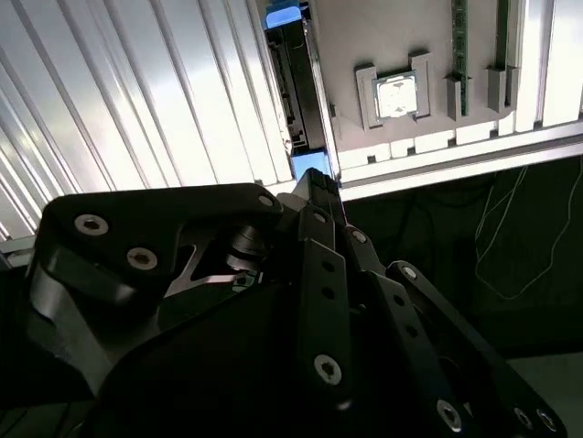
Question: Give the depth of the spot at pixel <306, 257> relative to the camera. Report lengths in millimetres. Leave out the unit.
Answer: 94

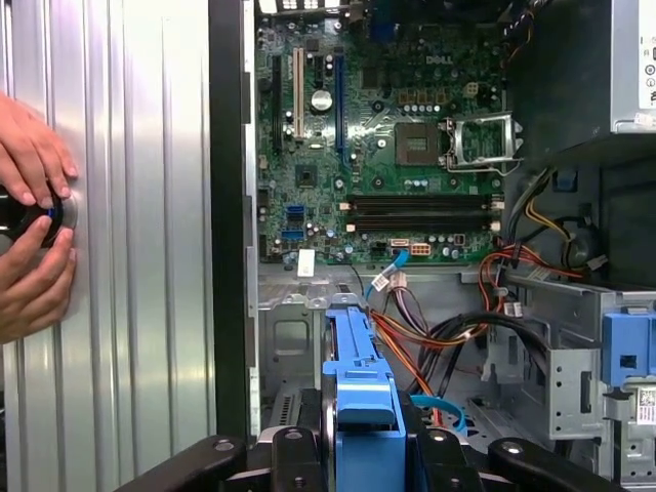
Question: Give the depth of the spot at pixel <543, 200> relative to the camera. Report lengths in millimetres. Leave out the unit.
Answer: 419

